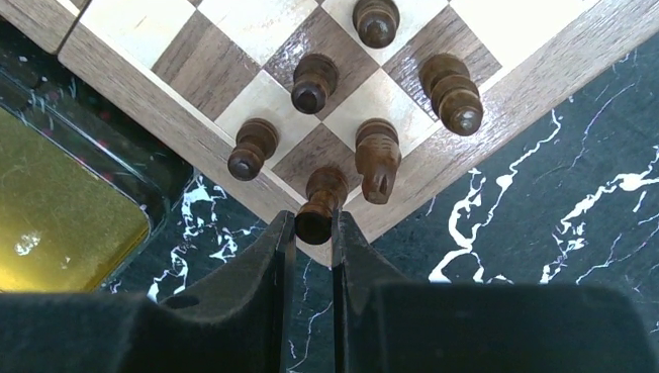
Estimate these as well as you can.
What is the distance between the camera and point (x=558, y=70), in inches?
I'd say 5.8in.
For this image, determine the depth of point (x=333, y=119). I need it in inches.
About 6.5in.
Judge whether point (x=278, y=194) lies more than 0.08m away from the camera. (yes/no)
yes
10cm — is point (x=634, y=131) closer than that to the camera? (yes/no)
no
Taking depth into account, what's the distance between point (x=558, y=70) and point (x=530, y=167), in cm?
About 5.8cm.
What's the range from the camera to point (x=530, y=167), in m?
0.195m.
